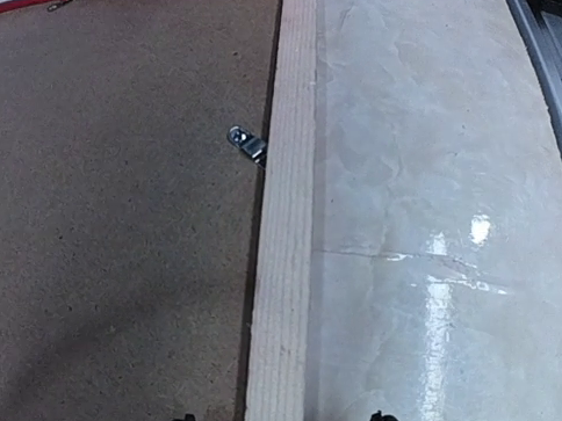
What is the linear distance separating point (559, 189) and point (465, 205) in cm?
5.1

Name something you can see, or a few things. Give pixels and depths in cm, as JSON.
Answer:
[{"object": "pale rail", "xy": [282, 245], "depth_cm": 12.6}]

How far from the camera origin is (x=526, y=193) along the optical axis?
150mm

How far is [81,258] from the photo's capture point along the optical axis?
12.8cm

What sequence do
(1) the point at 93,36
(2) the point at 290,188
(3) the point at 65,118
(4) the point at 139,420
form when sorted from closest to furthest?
(4) the point at 139,420
(2) the point at 290,188
(3) the point at 65,118
(1) the point at 93,36

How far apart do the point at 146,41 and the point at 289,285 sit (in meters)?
0.138

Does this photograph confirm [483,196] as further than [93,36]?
No

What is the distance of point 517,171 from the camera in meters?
0.155

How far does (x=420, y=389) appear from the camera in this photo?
4.59 inches

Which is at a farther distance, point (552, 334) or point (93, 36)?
point (93, 36)

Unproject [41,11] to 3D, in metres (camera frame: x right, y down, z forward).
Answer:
(-0.146, -0.125, 0.202)

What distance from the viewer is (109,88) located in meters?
0.165

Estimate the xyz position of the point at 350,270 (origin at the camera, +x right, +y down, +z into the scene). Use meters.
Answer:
(0.023, 0.020, 0.136)

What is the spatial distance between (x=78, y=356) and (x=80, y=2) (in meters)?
0.198

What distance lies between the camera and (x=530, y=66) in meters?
0.187

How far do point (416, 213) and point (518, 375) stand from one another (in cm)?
7.0

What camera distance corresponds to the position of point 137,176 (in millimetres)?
143

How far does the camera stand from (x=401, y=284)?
0.133 m
